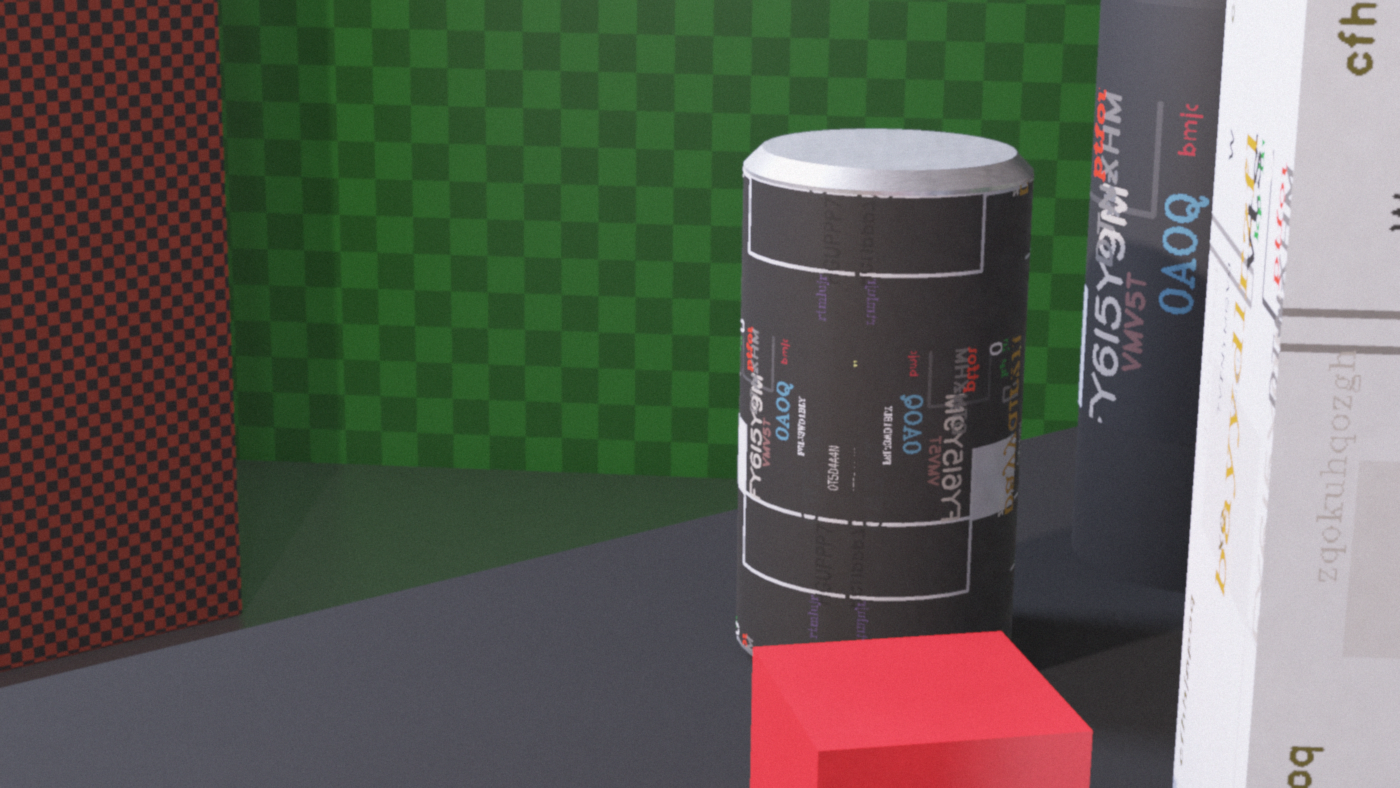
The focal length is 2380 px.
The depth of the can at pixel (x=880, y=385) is 21 inches.
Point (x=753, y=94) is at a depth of 145 inches.
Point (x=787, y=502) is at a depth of 21 inches.
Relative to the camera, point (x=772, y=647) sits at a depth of 17 inches.
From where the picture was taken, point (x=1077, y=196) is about 145 inches away.
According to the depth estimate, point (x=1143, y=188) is 24 inches from the camera.
